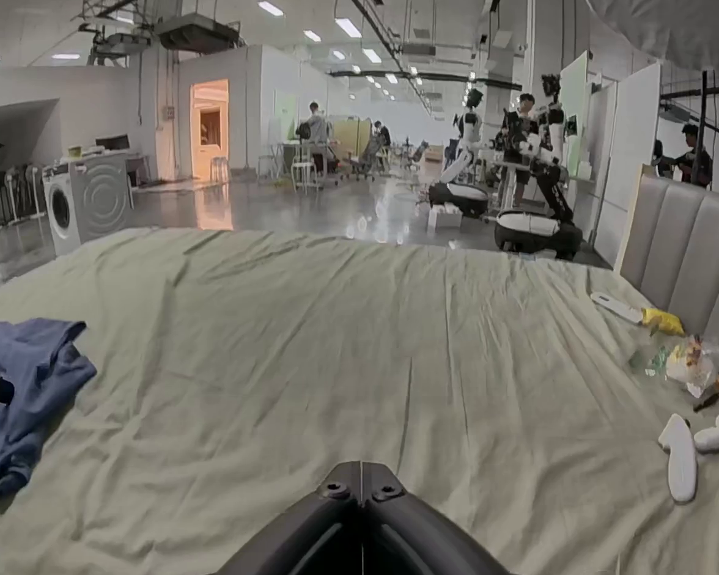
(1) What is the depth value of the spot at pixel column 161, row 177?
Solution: 652 centimetres
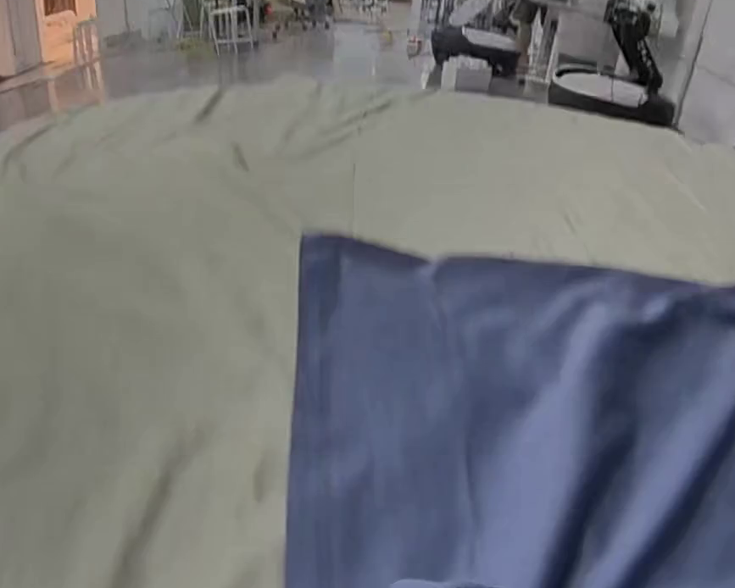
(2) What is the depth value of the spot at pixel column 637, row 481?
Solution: 22 centimetres
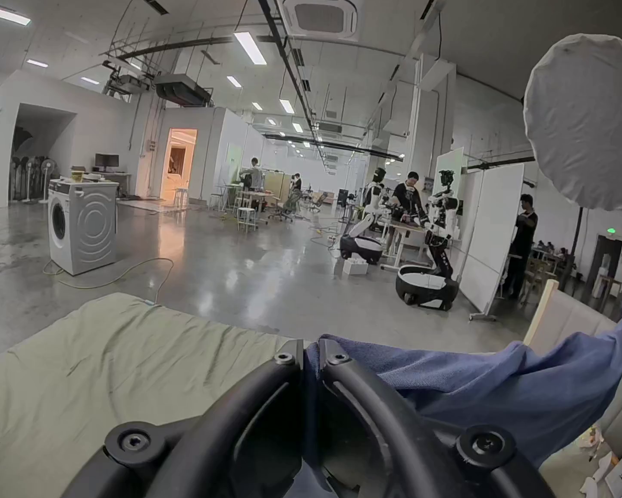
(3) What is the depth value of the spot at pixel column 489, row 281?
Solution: 234 centimetres
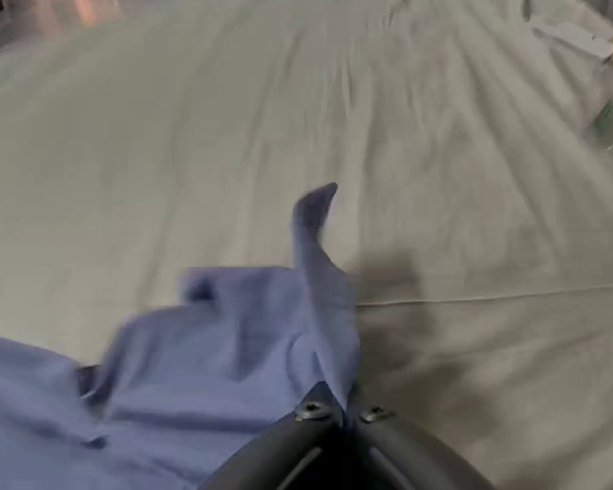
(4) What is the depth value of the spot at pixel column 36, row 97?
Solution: 51 centimetres
